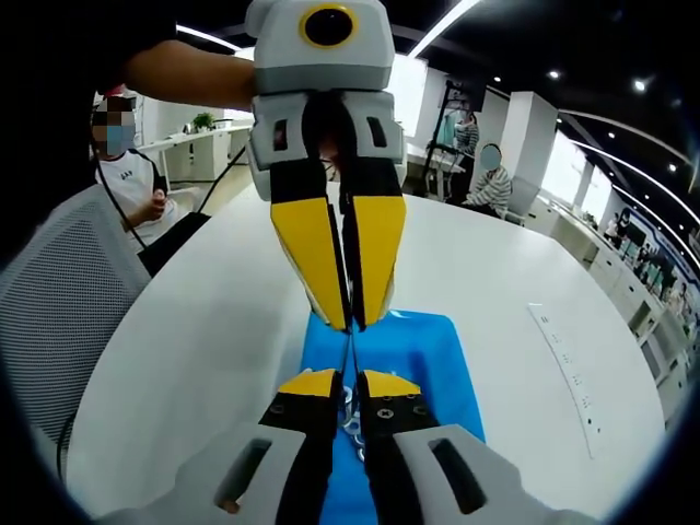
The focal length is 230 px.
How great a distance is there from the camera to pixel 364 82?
10.2 centimetres

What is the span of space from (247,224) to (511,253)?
58.6 cm

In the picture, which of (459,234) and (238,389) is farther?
(459,234)

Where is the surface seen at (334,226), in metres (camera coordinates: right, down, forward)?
(-0.006, -0.014, 0.081)

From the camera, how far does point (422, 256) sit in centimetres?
37.6

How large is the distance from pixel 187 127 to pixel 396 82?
3.560 m

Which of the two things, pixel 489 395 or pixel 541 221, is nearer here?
pixel 489 395

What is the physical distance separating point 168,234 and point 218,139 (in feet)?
9.191

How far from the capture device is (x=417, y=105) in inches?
128.70

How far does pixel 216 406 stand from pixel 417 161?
2.159 m

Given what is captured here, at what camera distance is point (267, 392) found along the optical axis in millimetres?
160

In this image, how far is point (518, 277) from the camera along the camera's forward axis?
38.2 centimetres

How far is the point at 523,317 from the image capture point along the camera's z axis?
283 mm

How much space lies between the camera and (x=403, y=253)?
37.4cm

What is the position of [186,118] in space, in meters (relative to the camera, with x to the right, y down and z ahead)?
(-2.894, -2.605, 2.624)

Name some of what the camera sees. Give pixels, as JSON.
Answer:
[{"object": "mesh chair", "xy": [66, 317]}]

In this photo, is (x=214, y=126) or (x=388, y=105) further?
(x=214, y=126)

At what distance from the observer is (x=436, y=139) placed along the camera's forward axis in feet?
4.993
